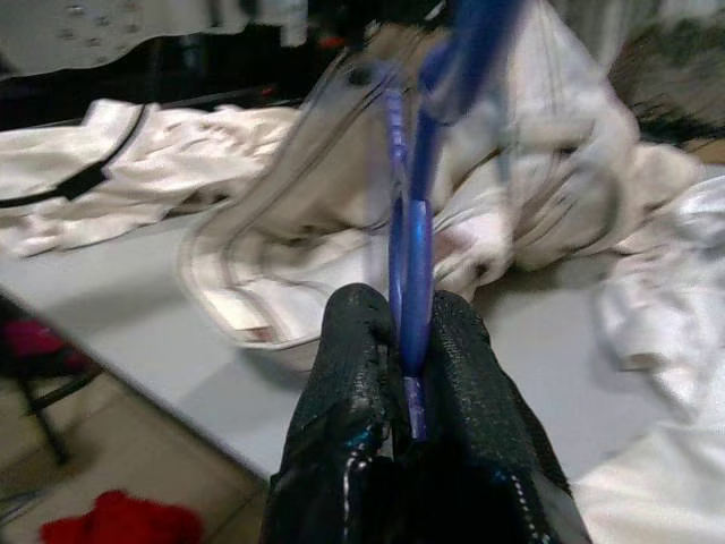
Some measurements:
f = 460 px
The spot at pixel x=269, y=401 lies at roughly 26 cm from the camera.
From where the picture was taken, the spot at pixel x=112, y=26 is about 22 cm away.
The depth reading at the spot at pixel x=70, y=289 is 38 cm.
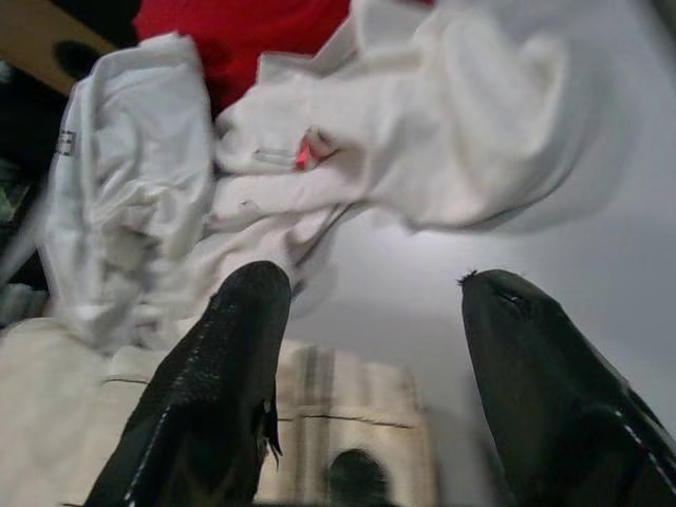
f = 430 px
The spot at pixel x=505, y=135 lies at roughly 15 cm from the camera.
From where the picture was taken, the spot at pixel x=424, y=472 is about 11 cm away.
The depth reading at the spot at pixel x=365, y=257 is 21 cm.
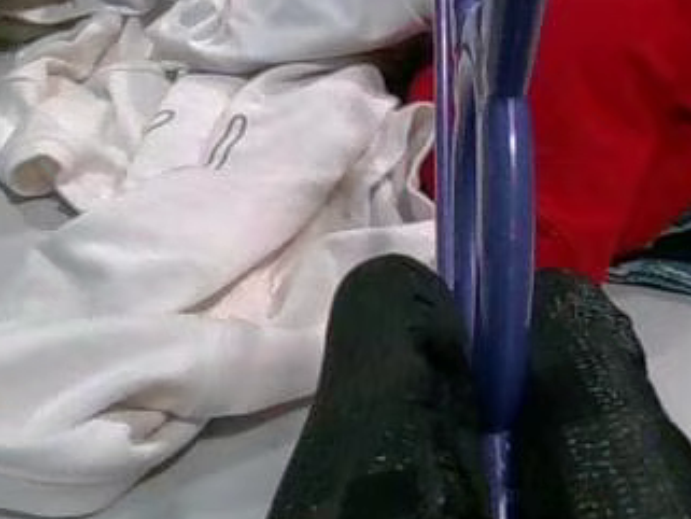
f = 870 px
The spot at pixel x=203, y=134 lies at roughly 34 cm from the camera.
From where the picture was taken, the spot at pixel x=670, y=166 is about 32 cm away.
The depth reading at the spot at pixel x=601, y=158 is 31 cm.
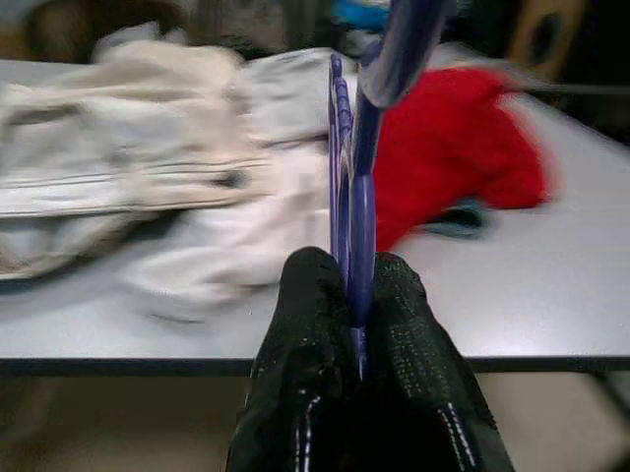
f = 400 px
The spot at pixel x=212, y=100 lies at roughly 33 cm from the camera.
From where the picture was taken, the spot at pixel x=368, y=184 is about 7 cm away.
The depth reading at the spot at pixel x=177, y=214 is 33 cm.
